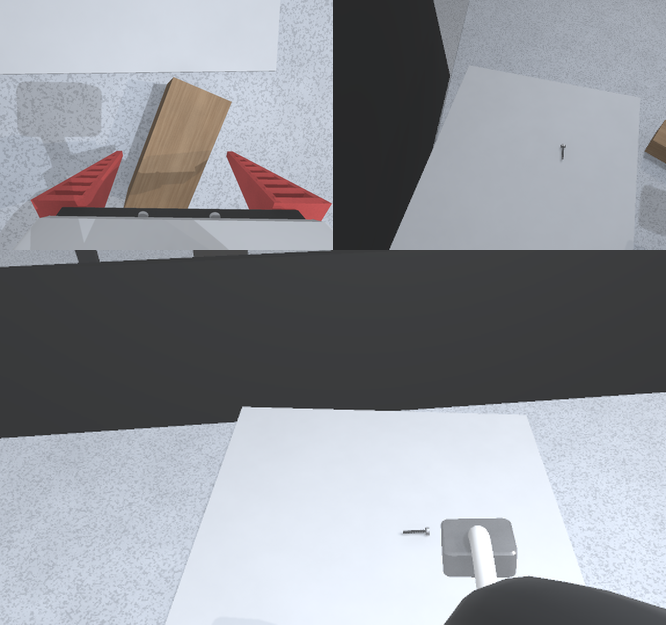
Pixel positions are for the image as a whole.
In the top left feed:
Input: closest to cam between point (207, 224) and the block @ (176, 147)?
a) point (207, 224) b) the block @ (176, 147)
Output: a) point (207, 224)
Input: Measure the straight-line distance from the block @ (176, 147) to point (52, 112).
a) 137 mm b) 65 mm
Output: a) 137 mm
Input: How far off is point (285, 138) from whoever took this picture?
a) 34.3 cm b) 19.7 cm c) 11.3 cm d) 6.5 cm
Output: b) 19.7 cm
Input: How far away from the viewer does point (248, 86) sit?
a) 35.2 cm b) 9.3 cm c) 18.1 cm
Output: c) 18.1 cm
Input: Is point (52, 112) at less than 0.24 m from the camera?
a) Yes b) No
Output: a) Yes
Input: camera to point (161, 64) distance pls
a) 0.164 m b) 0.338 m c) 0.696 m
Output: a) 0.164 m
